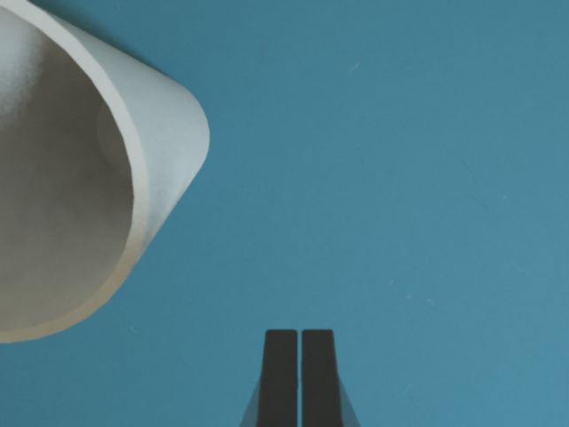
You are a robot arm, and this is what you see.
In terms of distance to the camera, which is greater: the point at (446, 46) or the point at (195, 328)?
point at (195, 328)
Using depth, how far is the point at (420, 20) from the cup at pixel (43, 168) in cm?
16.3
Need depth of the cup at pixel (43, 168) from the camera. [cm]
15.2
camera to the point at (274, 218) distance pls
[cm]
19.8
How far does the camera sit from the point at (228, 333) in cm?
21.6
